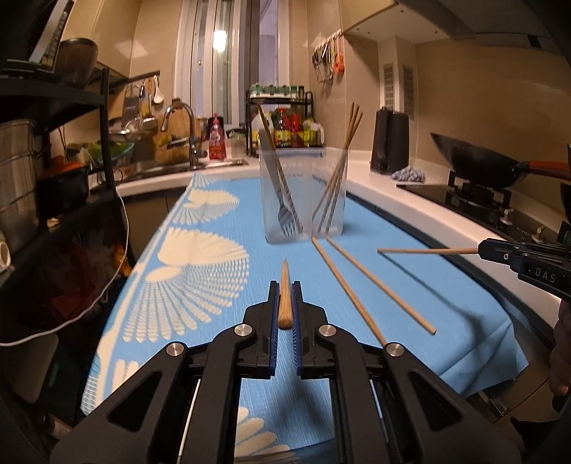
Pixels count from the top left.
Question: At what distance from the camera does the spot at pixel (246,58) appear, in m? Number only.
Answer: 1.13

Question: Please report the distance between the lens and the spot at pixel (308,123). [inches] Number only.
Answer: 48

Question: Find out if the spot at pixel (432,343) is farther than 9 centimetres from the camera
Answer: Yes

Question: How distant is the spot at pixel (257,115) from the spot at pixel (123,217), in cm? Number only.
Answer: 88

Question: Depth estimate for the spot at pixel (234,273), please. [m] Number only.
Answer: 0.30

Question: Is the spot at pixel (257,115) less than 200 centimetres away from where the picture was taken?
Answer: Yes

